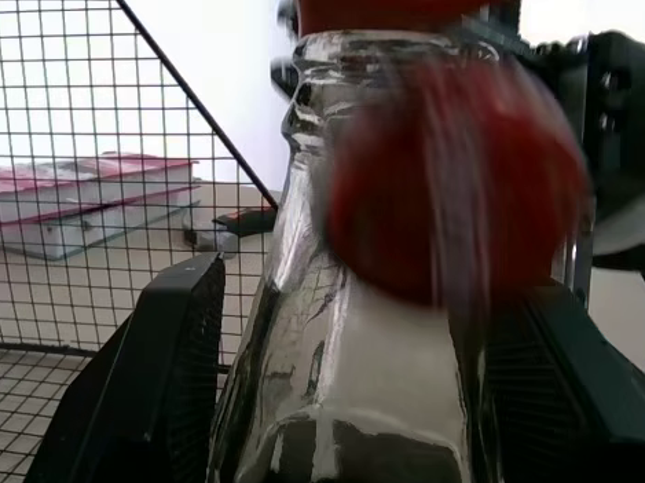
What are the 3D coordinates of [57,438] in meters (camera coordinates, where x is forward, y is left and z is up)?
(0.060, 0.030, -0.022)

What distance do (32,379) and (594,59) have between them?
0.292 m

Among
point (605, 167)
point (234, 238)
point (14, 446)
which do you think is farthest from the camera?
point (234, 238)

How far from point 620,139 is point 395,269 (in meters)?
0.102

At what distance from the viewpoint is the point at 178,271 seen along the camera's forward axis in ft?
0.279

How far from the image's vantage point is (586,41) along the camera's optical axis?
0.463 ft

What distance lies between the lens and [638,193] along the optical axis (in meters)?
0.154

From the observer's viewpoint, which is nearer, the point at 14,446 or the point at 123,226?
the point at 14,446

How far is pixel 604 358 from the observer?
0.221ft

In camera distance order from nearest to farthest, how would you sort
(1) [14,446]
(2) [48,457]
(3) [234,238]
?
(2) [48,457] → (1) [14,446] → (3) [234,238]

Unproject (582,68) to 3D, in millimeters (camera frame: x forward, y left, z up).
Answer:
(140, -66, 44)

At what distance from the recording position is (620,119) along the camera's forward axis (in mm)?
142

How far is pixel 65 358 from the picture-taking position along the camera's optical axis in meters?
0.304

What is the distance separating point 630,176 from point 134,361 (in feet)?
0.445

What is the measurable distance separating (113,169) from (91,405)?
52.3 cm

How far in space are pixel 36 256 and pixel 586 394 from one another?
479 millimetres

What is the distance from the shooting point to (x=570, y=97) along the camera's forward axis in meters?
0.142

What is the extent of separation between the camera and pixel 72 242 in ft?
1.587

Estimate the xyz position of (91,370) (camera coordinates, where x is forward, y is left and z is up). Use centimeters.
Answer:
(6.6, 2.9, -1.6)

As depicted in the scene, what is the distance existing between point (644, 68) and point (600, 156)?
0.082ft

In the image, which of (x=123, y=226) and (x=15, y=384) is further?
(x=123, y=226)

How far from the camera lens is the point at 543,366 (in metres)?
0.069
